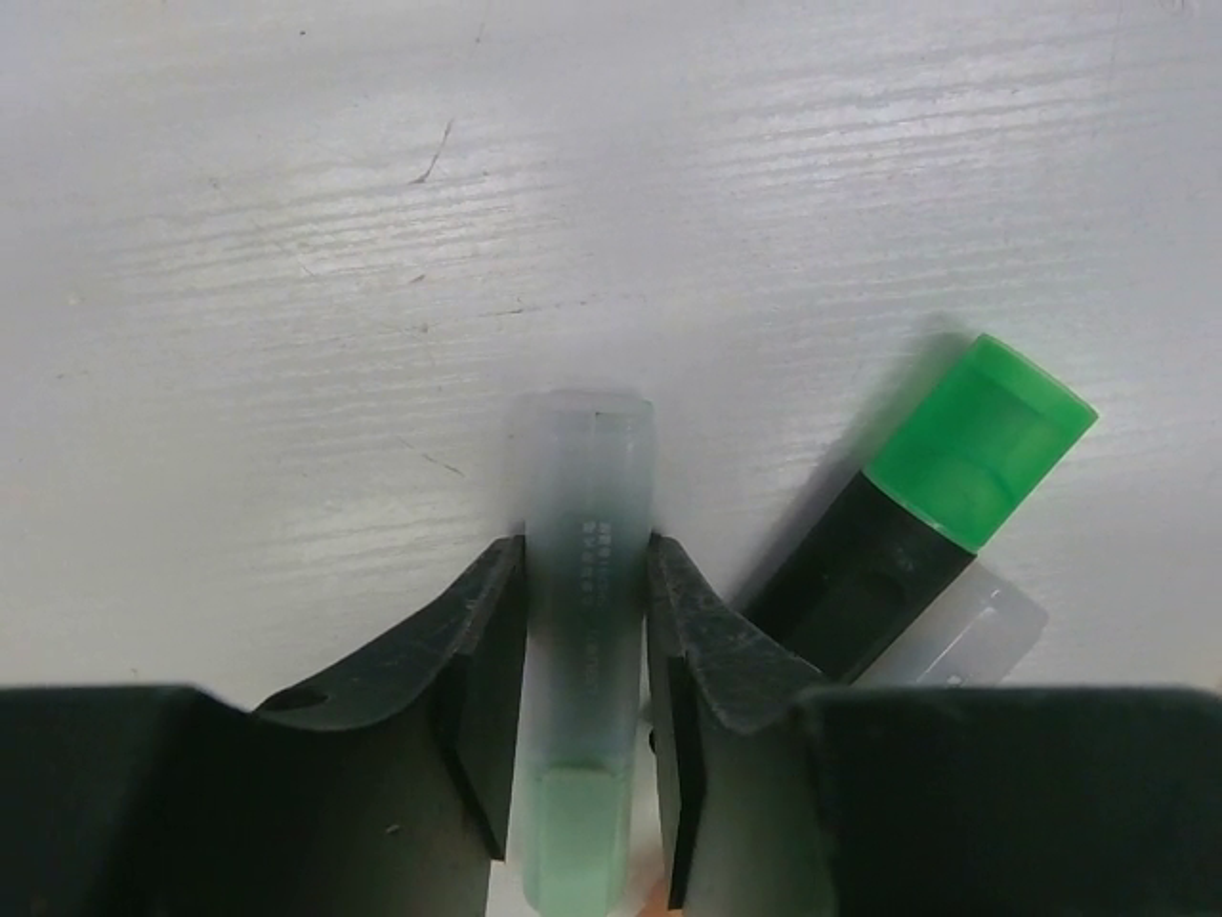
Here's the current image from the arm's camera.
Operator: What would you say the width of the bright green cap is? A rough figure will do.
Robot: Roughly 3 centimeters
Operator: Give me the range from the camera to the pale green highlighter. A rough figure will do.
Robot: Roughly 14 centimeters
Operator: Where along the depth axis is the bright green cap, counting from the camera? A rough figure will do.
Robot: Roughly 13 centimeters
